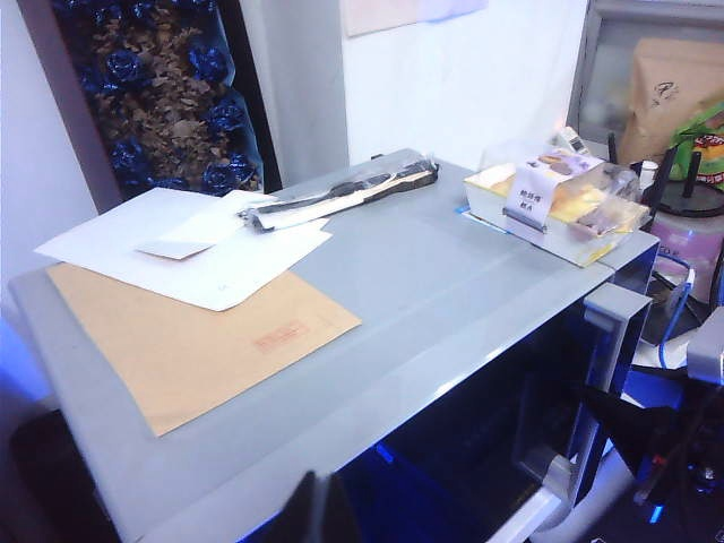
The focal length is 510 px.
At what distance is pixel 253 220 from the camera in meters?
0.476

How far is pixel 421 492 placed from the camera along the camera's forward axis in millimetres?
486

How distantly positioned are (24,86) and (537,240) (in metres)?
0.609

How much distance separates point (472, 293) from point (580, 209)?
112 millimetres

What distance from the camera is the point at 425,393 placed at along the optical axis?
0.983 feet

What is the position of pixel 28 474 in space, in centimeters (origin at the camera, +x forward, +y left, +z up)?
(79.2, 52.9, -31.2)

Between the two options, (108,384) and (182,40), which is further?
(182,40)

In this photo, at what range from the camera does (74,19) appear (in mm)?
559

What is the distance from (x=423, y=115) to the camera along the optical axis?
82.2cm

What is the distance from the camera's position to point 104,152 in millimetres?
583

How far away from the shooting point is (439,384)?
30.6cm

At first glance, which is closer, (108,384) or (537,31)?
(108,384)

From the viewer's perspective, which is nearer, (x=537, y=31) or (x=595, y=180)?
(x=595, y=180)

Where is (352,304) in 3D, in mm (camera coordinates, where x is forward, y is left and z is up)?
(372, 14, -23)

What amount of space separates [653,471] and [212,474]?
10.95 inches

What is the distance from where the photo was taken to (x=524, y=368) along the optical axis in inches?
18.49

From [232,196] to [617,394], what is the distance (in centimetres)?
40.0

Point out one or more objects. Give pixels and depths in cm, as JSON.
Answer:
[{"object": "black strap", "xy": [341, 198], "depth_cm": 50.2}, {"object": "brown envelope", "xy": [194, 328], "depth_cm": 35.3}]
